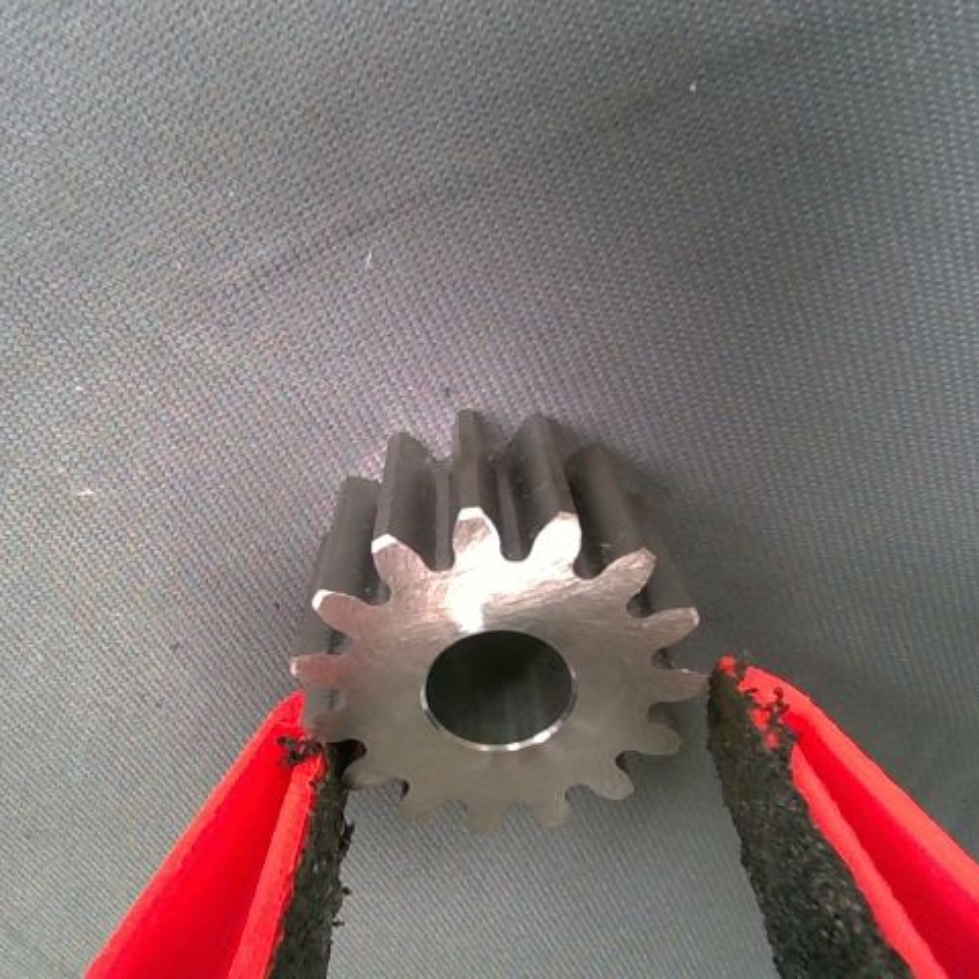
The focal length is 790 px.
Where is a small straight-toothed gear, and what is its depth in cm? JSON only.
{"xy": [500, 600], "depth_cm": 7.5}
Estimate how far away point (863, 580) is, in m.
0.107
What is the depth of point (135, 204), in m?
0.084
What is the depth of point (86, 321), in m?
0.089
